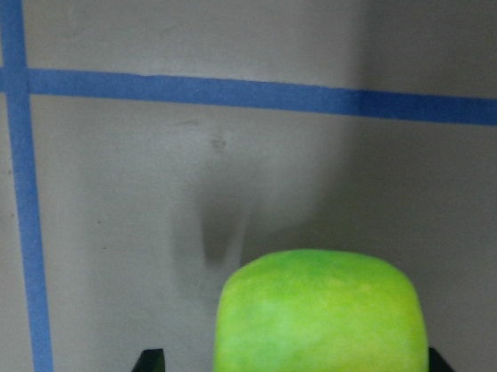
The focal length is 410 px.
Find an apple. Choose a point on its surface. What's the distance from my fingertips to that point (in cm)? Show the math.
Where the fingertips would meet: pixel (290, 354), depth ~ 16.0 cm
Apple: pixel (320, 334), depth ~ 12.2 cm
Ahead = object depth - fingertip depth = 12.2 - 16.0 = -3.8 cm
Right of the fingertips ~ 0.6 cm
Down from the fingertips ~ -2.0 cm
Total distance = sqrt(ahead**2 + right**2 + down**2) = sqrt((-3.8)**2 + 0.6**2 + (-2.0)**2) = 4.3 cm
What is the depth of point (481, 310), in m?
0.182
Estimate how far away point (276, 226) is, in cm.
17.6
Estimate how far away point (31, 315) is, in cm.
19.7
